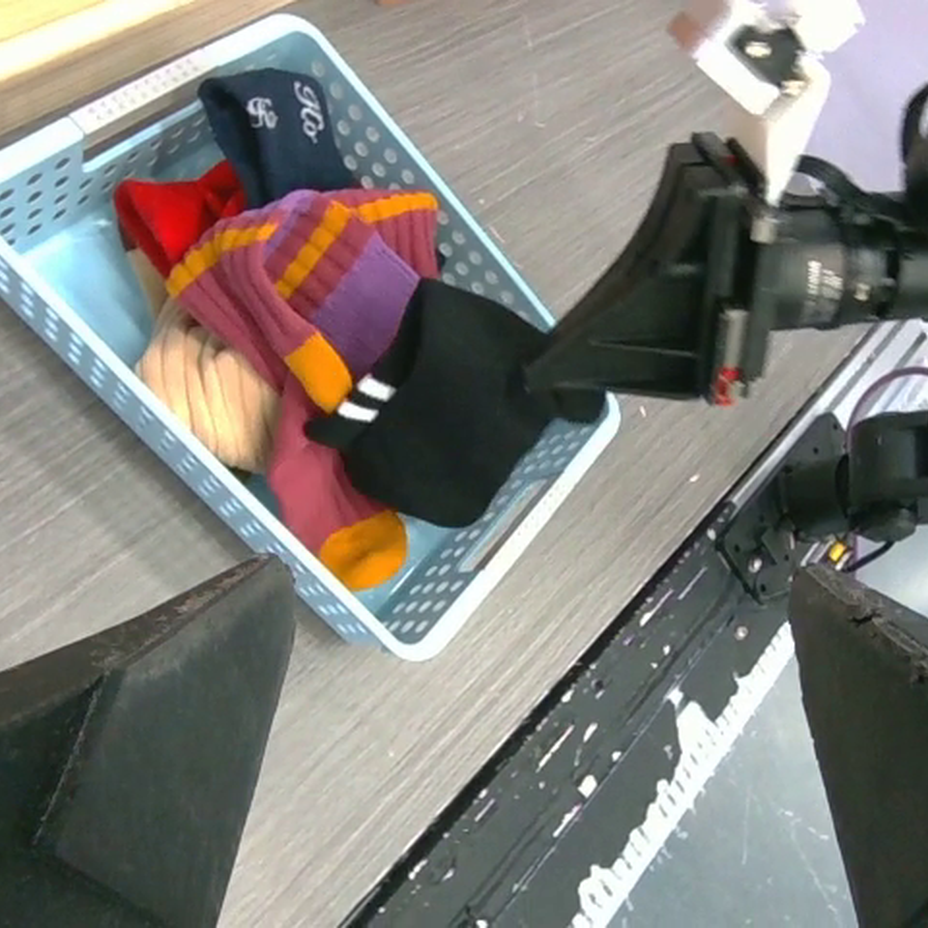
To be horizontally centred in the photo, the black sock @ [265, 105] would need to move right.
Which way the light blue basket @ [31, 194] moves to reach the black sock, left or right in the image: right.
